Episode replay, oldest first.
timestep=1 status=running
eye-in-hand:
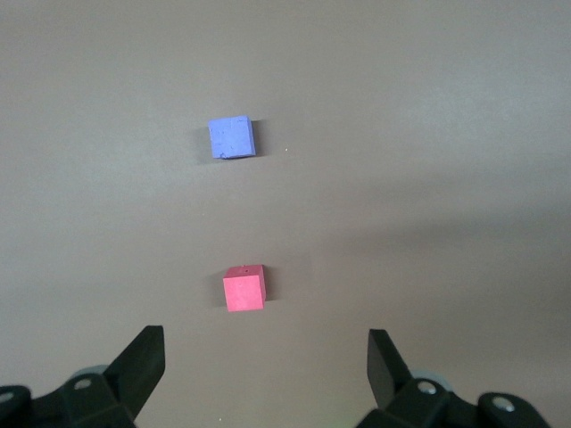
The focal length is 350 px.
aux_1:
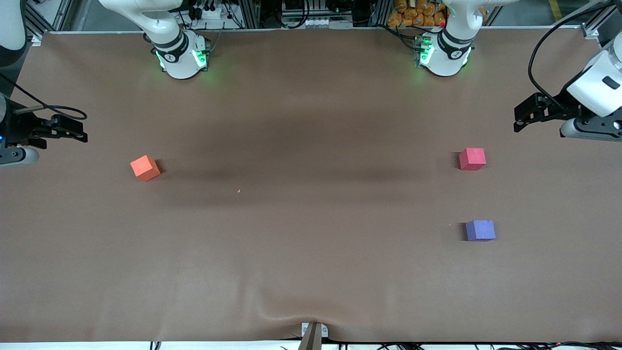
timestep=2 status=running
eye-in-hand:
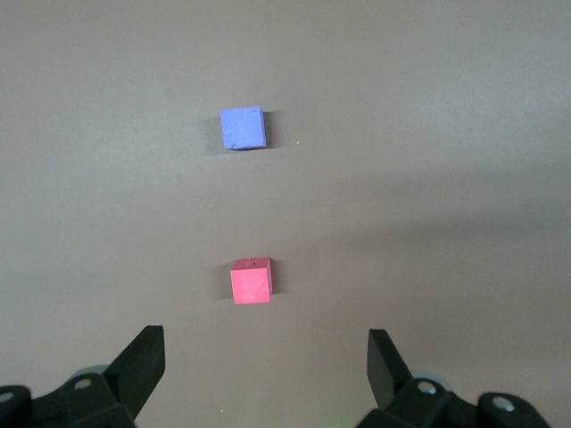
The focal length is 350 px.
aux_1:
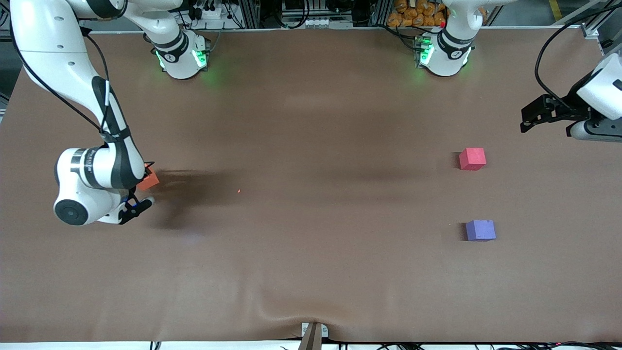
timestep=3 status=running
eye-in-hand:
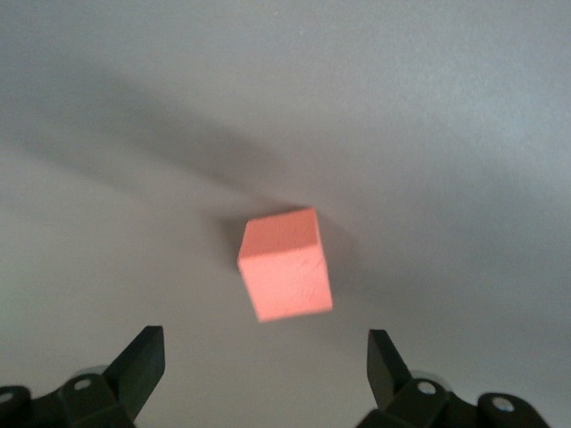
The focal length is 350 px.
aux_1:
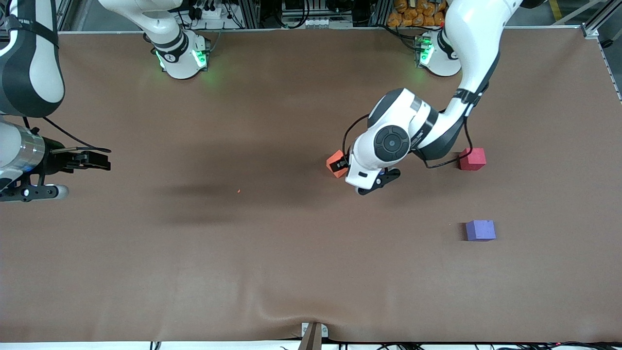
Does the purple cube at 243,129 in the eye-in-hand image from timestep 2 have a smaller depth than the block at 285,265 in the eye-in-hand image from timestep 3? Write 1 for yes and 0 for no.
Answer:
0
